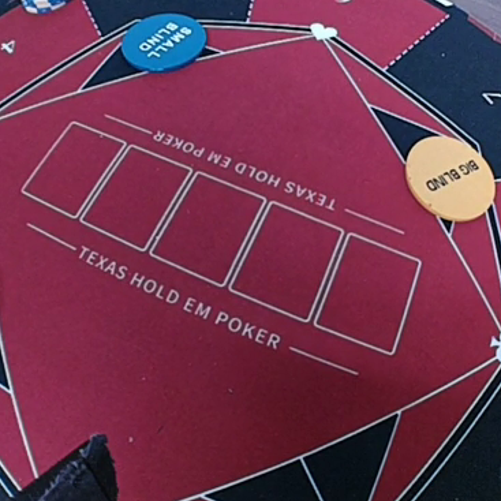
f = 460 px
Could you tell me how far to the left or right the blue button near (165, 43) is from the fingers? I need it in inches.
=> About 3.2 in left, I think.
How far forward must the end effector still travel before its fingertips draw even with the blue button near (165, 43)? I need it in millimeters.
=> The blue button near (165, 43) is 197 mm ahead.
